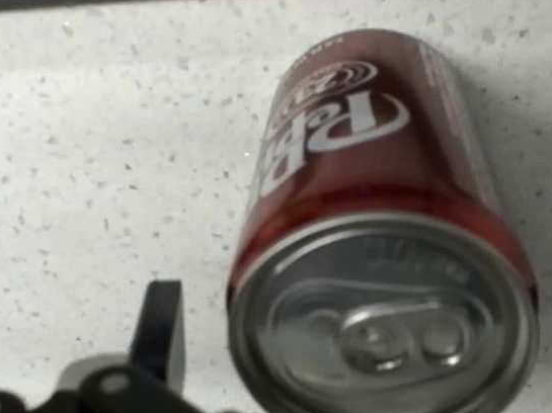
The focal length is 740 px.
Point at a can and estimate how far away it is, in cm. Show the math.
Position in the image: (383, 298)
Edges: (238, 245), (512, 232)
Apparent size = √((512 − 238)² + (245 − 232)²) = 274 px
Actual size ≈ 4.7 cm
Depth = focal length × actual size / apparent size = 740 × 4.7 / 274 = 12.7 cm
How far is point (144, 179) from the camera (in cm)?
24.0
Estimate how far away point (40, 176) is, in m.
0.244
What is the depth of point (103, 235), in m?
0.253
